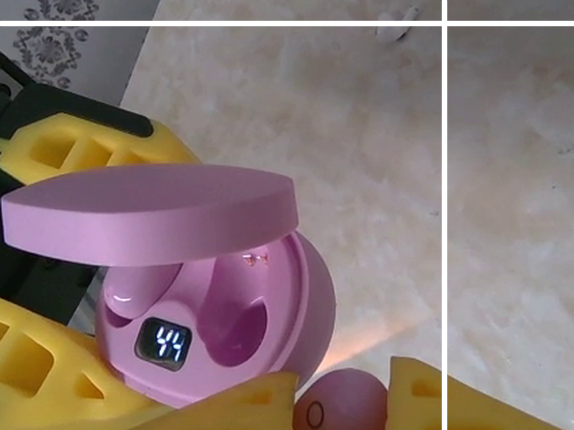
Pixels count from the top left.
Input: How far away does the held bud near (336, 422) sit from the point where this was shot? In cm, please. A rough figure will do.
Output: 8 cm
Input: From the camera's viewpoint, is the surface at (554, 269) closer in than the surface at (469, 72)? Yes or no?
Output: yes
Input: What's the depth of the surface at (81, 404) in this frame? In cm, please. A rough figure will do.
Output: 11 cm
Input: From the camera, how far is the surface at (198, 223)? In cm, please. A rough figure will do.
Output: 8 cm
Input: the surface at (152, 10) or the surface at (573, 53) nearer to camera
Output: the surface at (573, 53)
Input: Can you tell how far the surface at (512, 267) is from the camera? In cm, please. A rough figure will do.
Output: 28 cm
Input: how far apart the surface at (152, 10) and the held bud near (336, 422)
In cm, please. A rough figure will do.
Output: 68 cm
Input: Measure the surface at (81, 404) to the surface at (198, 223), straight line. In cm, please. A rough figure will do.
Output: 6 cm
